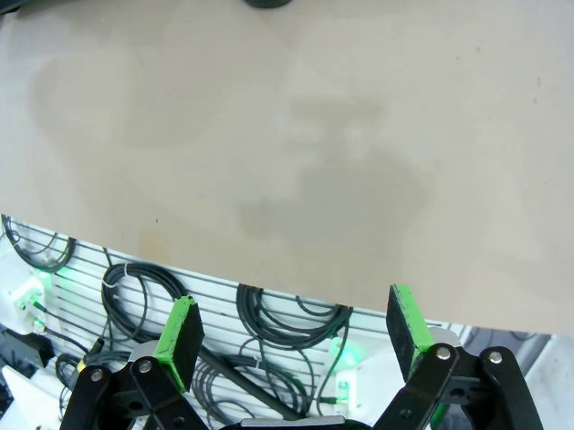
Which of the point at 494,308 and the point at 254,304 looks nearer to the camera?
the point at 494,308

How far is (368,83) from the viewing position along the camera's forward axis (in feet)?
0.930

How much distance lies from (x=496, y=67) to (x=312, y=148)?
0.207 m

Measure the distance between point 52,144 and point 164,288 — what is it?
0.300 m

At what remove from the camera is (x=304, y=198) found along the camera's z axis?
0.321 m

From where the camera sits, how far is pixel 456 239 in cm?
30.9

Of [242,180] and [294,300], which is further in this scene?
[294,300]

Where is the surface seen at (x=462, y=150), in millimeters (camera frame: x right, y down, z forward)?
(169, -63, 286)

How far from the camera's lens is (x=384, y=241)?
321 millimetres

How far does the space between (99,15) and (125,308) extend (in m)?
0.504

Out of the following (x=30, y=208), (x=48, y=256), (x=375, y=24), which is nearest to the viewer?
(x=375, y=24)

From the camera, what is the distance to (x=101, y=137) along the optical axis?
0.331 meters

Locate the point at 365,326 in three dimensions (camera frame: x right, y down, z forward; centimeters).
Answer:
(12.7, 18.1, 50.6)

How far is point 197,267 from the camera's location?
358mm

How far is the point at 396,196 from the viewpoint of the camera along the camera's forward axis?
0.307 meters

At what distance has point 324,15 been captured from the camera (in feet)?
0.888

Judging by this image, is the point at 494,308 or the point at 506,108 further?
the point at 494,308

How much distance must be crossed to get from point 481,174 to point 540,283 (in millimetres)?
165

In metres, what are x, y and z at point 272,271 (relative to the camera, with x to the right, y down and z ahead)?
(-0.015, 0.059, 0.346)

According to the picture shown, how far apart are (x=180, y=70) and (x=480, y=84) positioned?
29.8 cm

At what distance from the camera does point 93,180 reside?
347mm

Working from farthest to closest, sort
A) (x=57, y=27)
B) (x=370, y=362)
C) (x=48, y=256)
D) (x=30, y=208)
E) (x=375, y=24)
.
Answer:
(x=48, y=256)
(x=370, y=362)
(x=30, y=208)
(x=57, y=27)
(x=375, y=24)

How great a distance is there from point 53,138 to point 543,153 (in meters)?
0.573
